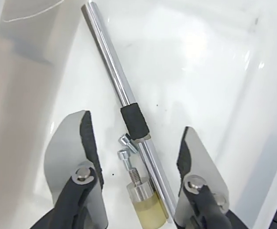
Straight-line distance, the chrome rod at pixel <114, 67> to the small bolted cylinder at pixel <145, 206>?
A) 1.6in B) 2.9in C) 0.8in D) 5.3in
D
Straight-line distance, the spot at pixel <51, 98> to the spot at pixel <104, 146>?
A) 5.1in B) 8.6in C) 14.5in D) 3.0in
D
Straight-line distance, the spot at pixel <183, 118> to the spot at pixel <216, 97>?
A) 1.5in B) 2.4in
A
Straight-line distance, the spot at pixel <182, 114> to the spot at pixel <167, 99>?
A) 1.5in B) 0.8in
B
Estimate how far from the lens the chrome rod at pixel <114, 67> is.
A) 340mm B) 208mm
B
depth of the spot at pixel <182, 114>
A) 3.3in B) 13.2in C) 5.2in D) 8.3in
D
